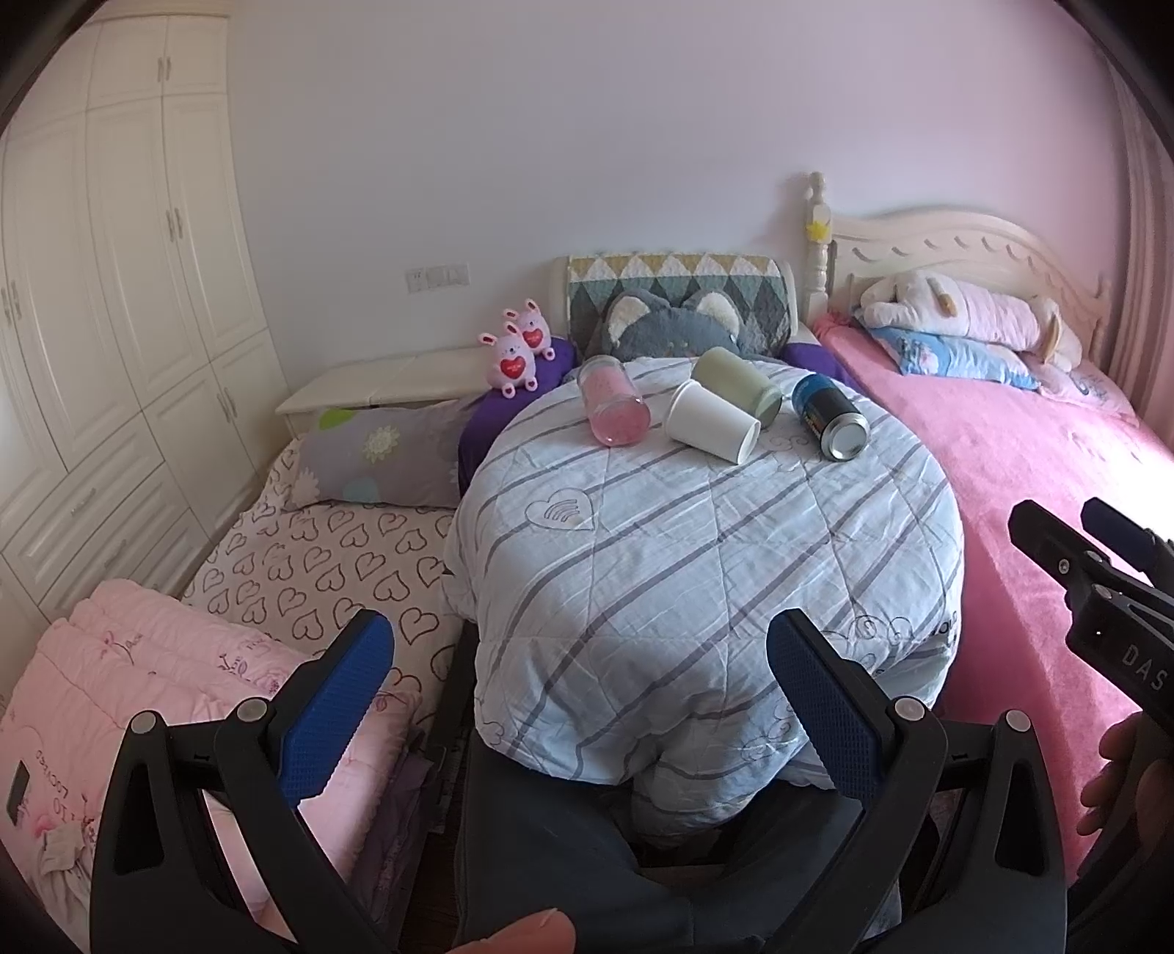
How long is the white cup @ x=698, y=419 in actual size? 10.1 centimetres
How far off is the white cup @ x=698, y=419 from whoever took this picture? 46.6 centimetres
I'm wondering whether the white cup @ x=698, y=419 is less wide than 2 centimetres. No
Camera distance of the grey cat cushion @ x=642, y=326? 115.2 centimetres
